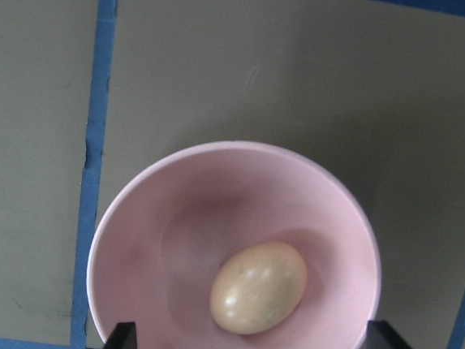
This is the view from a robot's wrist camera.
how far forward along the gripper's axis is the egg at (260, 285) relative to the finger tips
0.036 m.
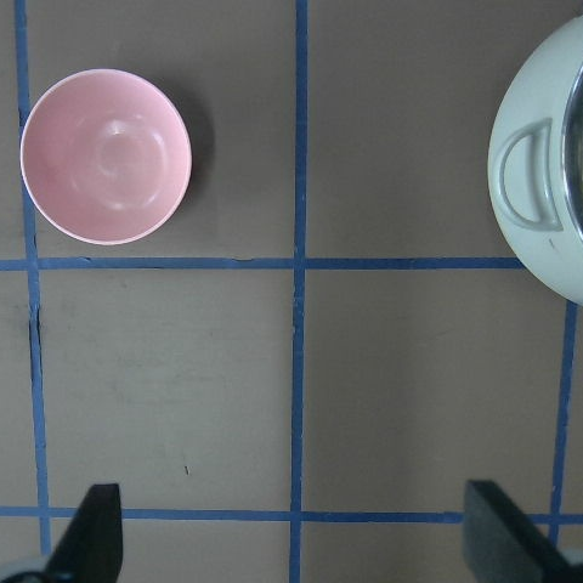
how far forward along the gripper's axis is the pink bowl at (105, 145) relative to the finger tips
0.338 m.
